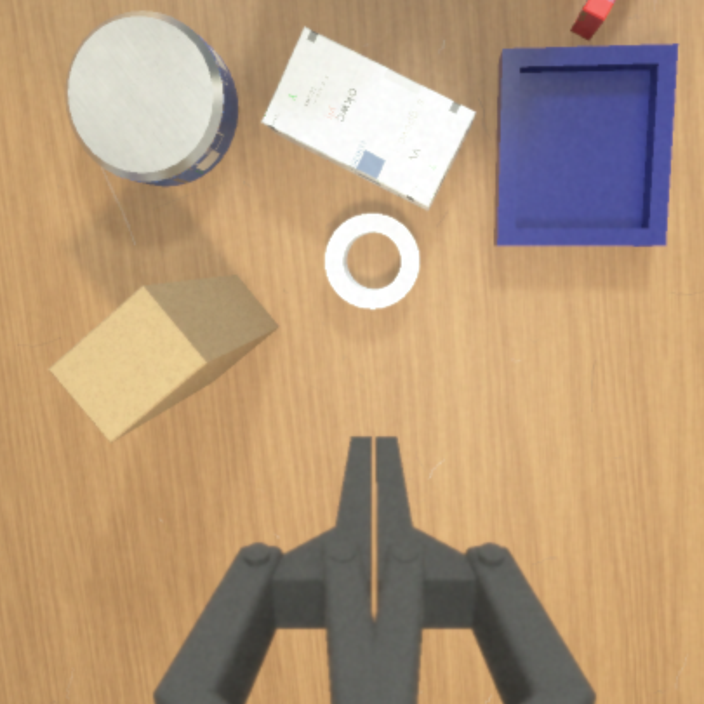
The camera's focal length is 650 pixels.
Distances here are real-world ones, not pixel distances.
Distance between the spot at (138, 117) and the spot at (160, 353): 15 centimeters
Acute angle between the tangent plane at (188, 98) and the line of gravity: 90°
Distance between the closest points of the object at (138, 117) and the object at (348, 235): 8 centimeters
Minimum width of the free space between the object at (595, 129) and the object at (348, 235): 4 centimeters
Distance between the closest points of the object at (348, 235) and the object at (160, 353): 4 centimeters
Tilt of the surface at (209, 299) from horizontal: 90°
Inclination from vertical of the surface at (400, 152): 90°
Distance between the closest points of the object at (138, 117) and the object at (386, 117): 2 centimeters
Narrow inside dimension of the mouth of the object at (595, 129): 7 centimeters
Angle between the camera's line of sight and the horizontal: 79°
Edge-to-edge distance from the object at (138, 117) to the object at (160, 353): 6 centimeters
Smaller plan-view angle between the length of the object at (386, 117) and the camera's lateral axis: 26°
